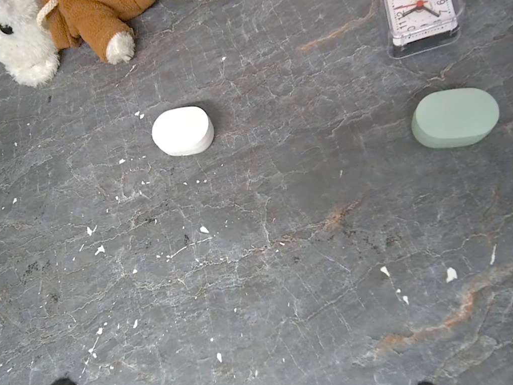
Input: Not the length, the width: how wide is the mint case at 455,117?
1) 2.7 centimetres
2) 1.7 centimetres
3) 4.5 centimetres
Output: 3
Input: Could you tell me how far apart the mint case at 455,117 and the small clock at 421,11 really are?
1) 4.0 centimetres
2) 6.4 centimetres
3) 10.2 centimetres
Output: 3
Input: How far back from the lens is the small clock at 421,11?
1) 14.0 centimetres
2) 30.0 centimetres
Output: 2
